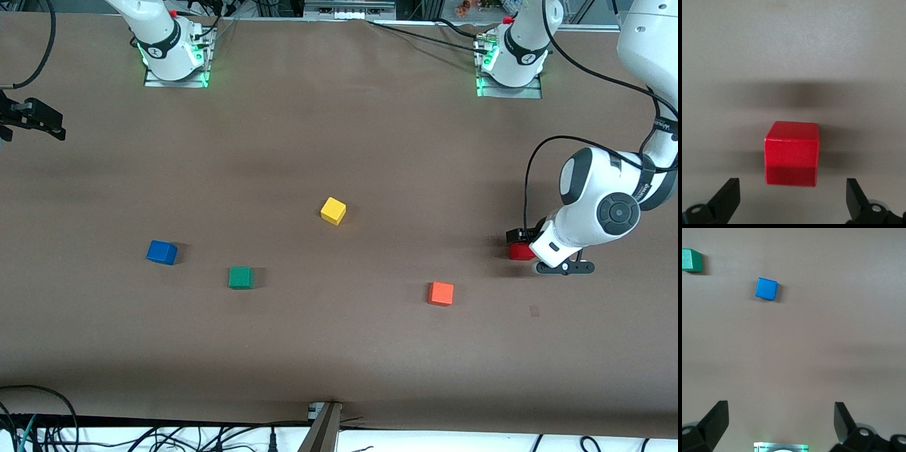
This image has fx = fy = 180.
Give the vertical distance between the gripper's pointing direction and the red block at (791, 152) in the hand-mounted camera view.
up: 26 mm
